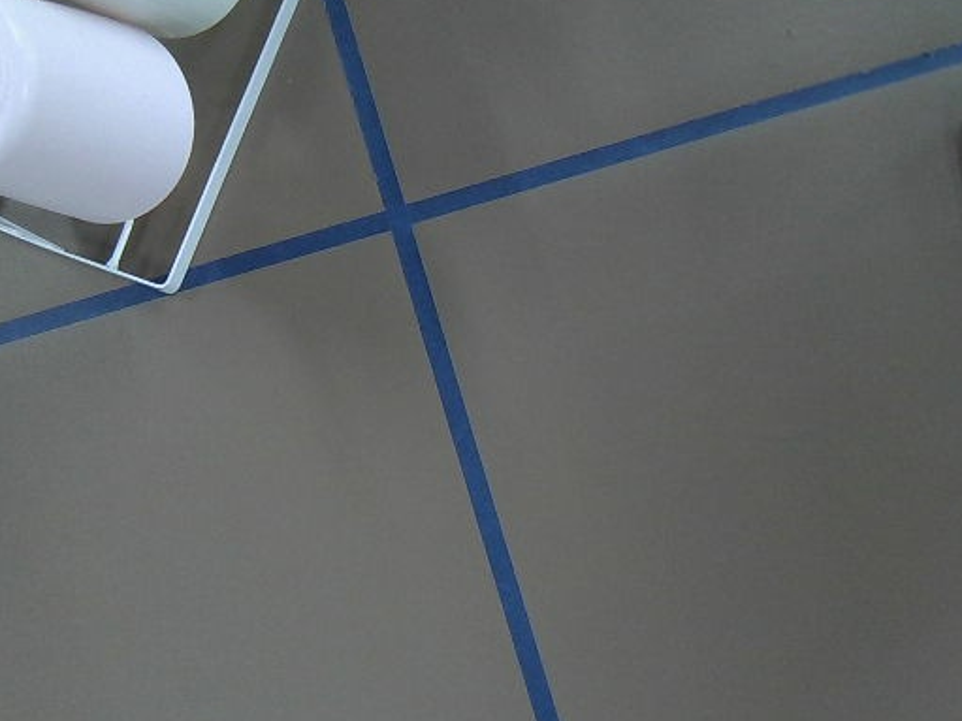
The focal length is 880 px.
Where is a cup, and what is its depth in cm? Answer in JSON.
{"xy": [49, 106], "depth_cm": 26.3}
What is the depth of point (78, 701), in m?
0.40
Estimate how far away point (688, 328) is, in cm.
41.0
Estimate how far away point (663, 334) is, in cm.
41.0
